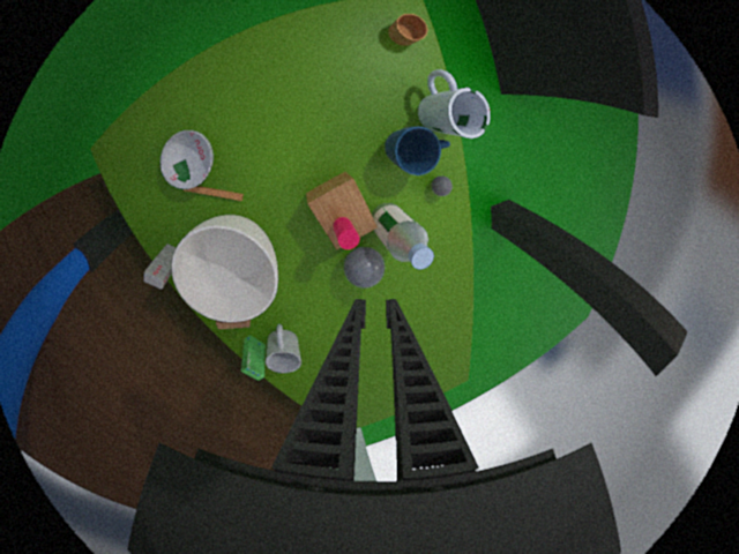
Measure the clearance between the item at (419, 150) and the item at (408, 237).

62 mm

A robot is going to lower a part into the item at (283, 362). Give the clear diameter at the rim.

69 mm

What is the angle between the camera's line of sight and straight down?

38°

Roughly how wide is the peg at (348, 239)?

27 mm

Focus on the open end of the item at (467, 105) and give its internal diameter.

64 mm

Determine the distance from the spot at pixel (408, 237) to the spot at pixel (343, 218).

91 mm

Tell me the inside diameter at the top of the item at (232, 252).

152 mm

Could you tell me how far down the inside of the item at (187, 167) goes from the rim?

29 mm

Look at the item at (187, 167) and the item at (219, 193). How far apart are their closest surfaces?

10 mm

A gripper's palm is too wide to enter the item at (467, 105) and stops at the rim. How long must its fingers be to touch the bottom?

90 mm

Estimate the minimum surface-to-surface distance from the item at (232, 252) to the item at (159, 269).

22 mm

